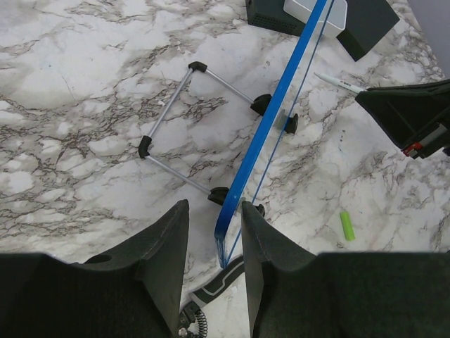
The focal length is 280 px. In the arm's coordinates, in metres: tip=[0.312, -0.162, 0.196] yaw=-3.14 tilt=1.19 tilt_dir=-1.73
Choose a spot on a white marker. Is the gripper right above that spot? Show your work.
White marker: at (355, 89)
Spot straight below the gripper: (214, 207)
Offset right in the image ≈ 0.210 m
Offset up in the image ≈ 0.172 m
Image right, in the arm's axes = (cos(yaw), sin(yaw)) = (cos(-3.14), sin(-3.14)) = (-1.000, -0.002)
Image up, in the arm's axes = (-sin(yaw), cos(yaw)) = (0.002, -1.000)
Move = offset right × image right + offset up × image up = 0.210 × (-1.000, -0.002) + 0.172 × (0.002, -1.000) = (-0.210, -0.172) m
Target = tip + move = (0.312, -0.162) + (-0.210, -0.172) = (0.102, -0.334) m
Length of the move = √((-0.210)² + (-0.172)²) = 0.271 m
Lined up (within 0.02 m)? 0.271 ≥ 0.02, so no
